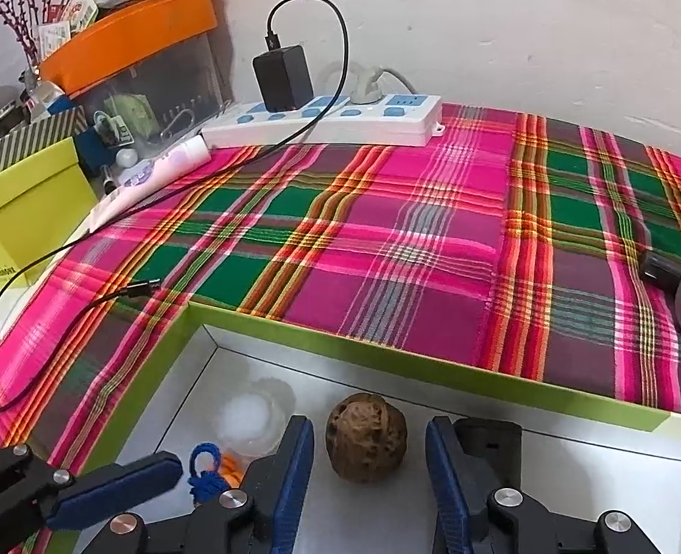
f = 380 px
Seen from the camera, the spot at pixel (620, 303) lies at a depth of 0.15 m.
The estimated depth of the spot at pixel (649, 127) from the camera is 0.31 m.
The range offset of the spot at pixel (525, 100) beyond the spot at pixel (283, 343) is 0.23 m.
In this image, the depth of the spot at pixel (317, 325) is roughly 0.18 m.
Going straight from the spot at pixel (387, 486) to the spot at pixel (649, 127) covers 0.48 m.
